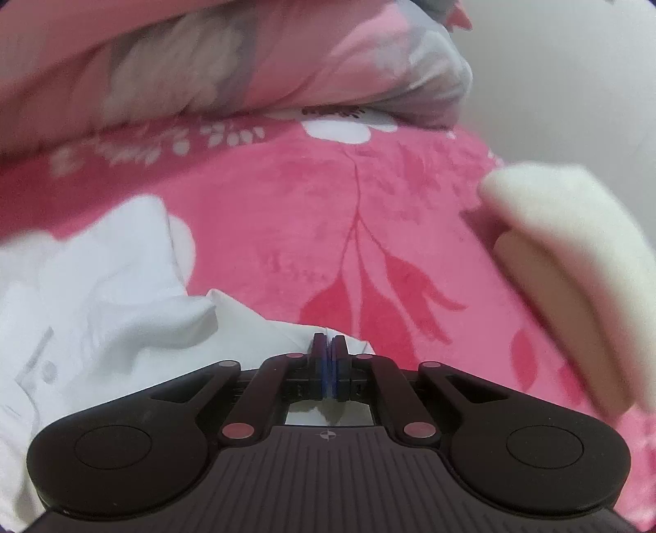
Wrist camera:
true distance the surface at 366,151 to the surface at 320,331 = 21.4 cm
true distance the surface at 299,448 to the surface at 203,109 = 30.5 cm
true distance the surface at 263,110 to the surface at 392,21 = 20.8 cm
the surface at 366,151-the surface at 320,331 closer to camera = The surface at 320,331
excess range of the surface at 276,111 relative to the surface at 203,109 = 4.1 cm
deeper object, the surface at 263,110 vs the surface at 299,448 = The surface at 263,110
